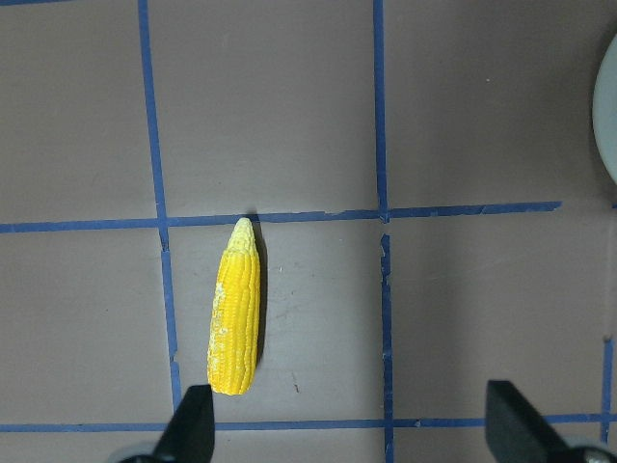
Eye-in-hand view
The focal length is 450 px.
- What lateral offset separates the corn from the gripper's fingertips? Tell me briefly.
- Maybe 9 cm left.
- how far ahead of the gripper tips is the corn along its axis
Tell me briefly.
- 28 cm from the fingertips.
